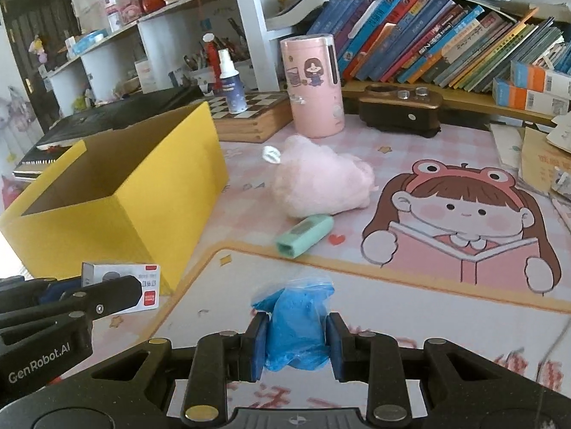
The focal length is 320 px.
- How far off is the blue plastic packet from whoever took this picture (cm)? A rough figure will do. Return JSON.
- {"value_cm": 12}
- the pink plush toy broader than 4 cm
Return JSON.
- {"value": true}
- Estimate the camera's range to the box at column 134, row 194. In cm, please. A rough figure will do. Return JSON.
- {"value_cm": 24}
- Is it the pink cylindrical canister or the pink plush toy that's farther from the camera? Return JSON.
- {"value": "pink cylindrical canister"}
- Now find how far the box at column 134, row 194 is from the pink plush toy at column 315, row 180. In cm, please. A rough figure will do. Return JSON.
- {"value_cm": 16}
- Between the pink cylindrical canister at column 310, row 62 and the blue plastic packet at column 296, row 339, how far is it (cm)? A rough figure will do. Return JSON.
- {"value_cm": 42}
